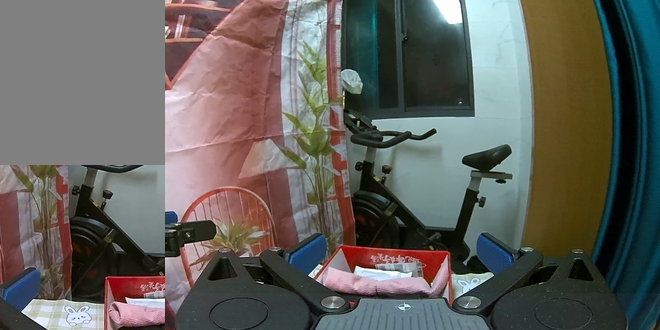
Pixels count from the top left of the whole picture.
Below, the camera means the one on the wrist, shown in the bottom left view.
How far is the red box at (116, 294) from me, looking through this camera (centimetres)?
About 64.4 centimetres.
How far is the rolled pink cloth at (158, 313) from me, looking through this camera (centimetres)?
About 50.2 centimetres.
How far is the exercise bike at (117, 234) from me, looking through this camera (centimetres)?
About 127.2 centimetres.
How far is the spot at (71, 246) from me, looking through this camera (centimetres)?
About 126.0 centimetres.
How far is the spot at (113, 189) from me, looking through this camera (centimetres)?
About 146.9 centimetres.
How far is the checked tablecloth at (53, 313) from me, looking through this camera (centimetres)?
About 68.8 centimetres.
